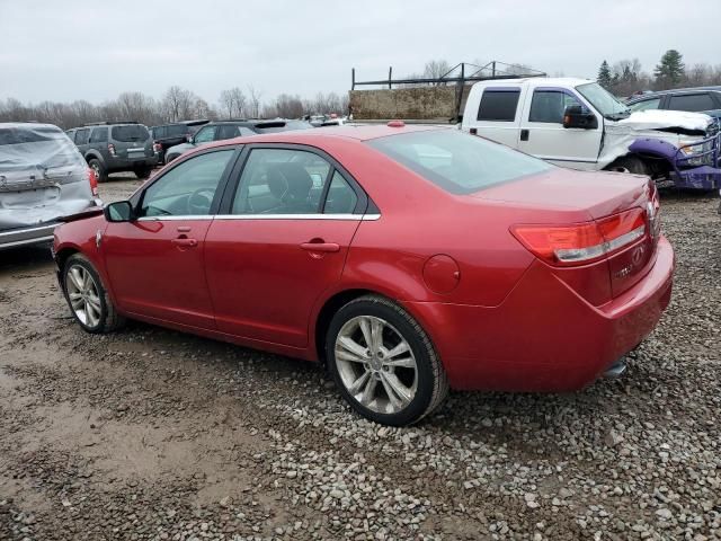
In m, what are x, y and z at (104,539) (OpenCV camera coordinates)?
(-1.09, 1.14, 2.53)

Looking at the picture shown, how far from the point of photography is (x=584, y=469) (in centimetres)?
272

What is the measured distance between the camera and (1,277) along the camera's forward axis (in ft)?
23.1

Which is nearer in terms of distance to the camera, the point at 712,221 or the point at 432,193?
the point at 432,193

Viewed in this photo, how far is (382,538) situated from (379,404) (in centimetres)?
88

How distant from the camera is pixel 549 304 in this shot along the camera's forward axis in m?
2.54

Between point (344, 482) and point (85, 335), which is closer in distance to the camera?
point (344, 482)

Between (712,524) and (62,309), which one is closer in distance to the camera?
(712,524)

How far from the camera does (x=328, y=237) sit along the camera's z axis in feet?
10.3

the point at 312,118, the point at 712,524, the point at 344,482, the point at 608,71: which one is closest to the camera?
the point at 712,524

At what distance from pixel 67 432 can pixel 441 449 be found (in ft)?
6.95

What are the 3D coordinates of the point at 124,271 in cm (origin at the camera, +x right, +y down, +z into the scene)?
(-173, 0, 436)

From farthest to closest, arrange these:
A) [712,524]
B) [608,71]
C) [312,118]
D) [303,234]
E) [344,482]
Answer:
[608,71] > [312,118] > [303,234] > [344,482] > [712,524]

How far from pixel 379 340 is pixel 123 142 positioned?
17.7 meters

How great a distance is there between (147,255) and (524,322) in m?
2.69

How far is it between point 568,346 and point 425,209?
0.91 metres

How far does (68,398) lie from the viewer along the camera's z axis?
12.5 ft

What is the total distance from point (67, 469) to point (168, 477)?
1.87 feet

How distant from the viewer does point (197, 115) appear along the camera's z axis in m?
73.8

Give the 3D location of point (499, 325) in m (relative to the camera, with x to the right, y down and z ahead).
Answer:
(0.62, 0.24, 2.65)

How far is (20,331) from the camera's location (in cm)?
514

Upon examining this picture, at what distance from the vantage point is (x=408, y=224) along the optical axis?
2.88 meters

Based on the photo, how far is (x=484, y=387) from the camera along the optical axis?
2840 mm
